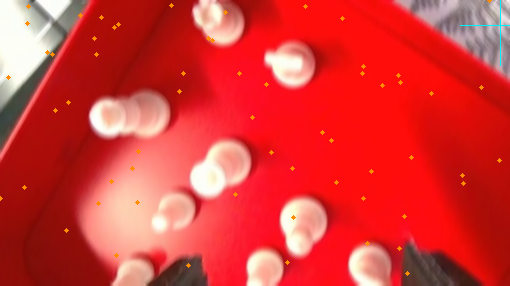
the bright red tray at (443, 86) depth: 19 centimeters
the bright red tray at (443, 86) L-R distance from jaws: 5 centimeters to the right
